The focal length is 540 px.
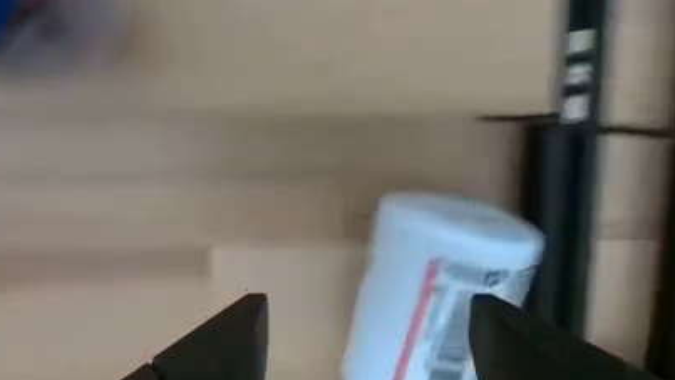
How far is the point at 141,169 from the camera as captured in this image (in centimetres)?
19.8

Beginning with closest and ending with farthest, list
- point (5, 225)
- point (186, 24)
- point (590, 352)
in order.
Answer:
point (590, 352)
point (186, 24)
point (5, 225)

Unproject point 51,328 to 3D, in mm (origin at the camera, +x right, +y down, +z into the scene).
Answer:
(-112, 54, 206)

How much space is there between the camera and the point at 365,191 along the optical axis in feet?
0.663

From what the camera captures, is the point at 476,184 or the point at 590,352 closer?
the point at 590,352

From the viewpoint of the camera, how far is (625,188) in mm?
204

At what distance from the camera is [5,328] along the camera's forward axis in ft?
0.674

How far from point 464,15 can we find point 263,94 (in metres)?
0.059

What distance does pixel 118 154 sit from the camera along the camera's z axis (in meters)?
0.197

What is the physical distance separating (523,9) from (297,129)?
0.085 metres

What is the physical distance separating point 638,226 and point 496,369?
0.474 ft

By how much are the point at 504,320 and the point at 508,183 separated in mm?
120

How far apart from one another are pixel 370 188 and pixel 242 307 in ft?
0.366

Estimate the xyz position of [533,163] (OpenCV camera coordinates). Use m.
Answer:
(0.069, -0.009, 0.194)

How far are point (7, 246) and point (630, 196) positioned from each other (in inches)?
9.26

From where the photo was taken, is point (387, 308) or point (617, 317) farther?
point (617, 317)

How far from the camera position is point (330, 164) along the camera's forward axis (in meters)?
0.200

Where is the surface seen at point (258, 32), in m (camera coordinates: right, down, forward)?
(-0.021, -0.043, 0.150)

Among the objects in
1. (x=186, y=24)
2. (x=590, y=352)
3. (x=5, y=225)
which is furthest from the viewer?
(x=5, y=225)

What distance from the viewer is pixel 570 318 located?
192mm

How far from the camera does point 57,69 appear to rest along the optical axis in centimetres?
15.0

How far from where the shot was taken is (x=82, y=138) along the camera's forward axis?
0.642 feet

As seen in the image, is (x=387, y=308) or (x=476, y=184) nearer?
(x=387, y=308)
